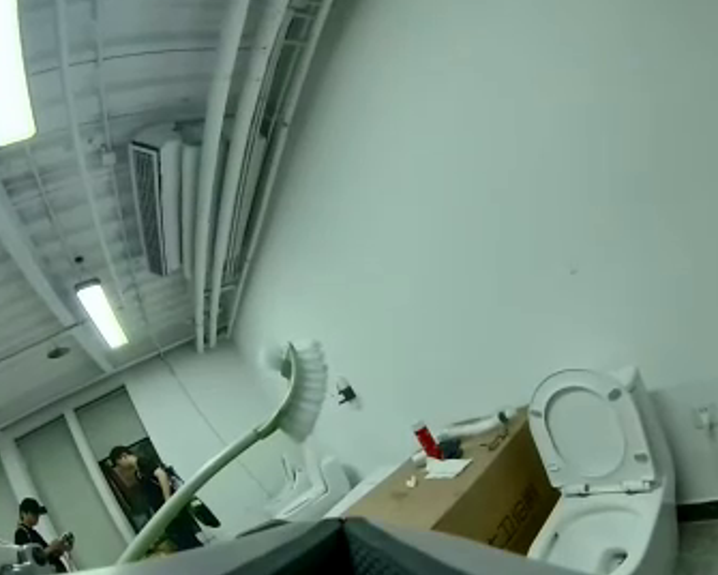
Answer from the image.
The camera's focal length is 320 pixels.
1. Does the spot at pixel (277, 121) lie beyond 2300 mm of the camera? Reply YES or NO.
NO.
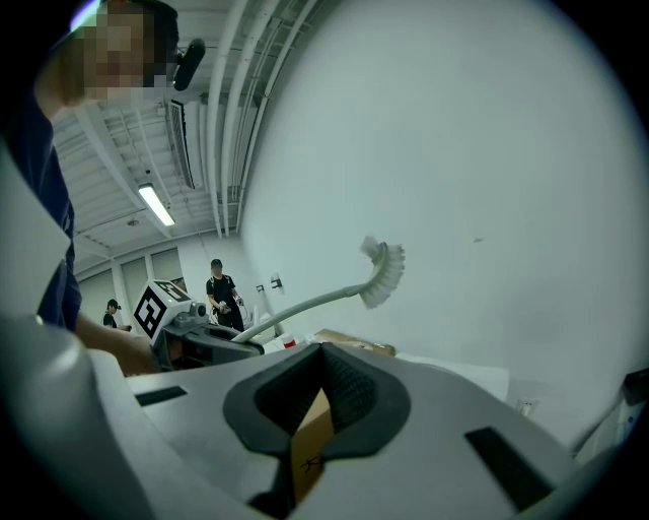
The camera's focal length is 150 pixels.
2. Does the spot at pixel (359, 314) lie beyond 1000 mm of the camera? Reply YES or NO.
NO.
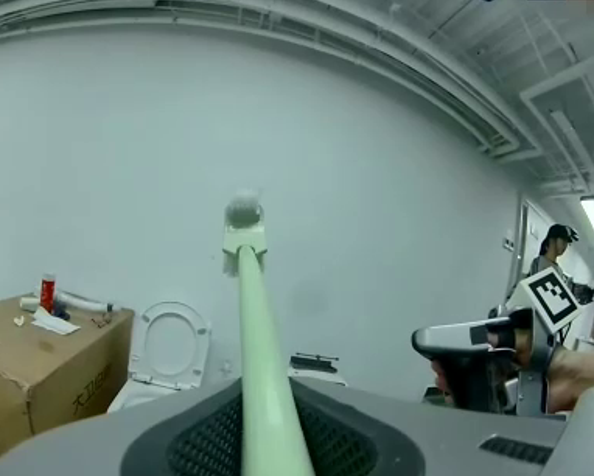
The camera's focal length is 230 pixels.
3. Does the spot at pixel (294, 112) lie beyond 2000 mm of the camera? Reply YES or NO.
NO.
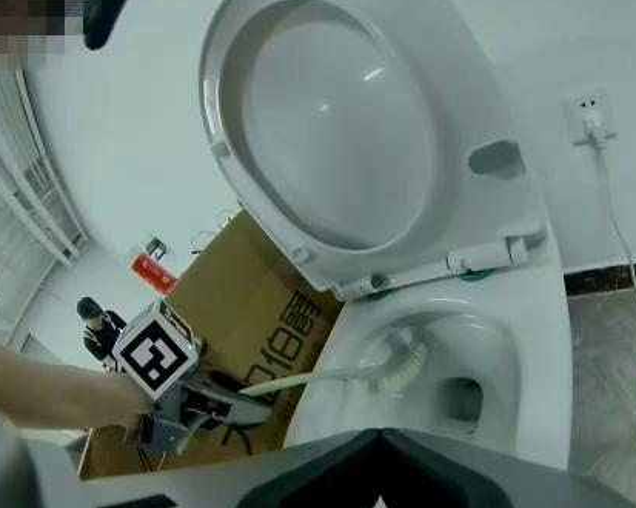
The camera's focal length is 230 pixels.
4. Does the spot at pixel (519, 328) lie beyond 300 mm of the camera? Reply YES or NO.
NO.
